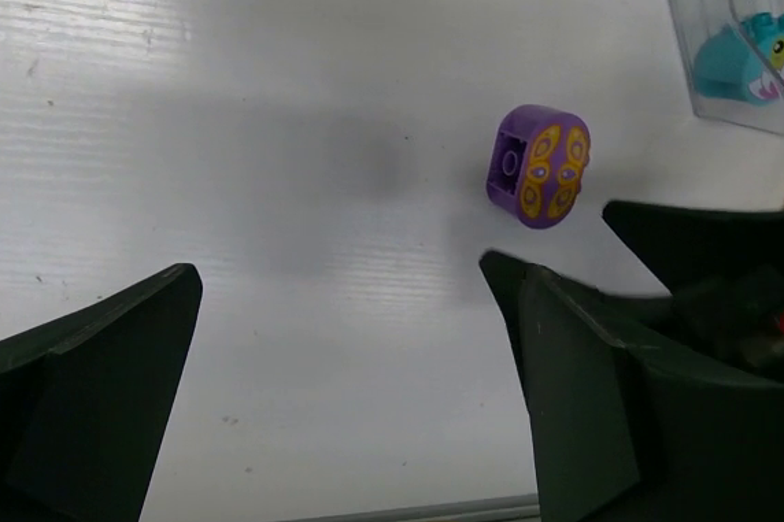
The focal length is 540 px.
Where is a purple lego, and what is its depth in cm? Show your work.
Pixel: (542, 145)
Edges: (522, 222), (553, 108)
Size in the image = sqrt((553 - 522)^2 + (222 - 108)^2) = 118 px
Real size ≈ 6.1 cm
Depth = focal length * real size / size in the image = 540 * 6.1 / 118 = 27.9 cm
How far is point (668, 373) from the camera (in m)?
0.076
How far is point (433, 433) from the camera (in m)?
0.362
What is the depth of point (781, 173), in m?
0.369
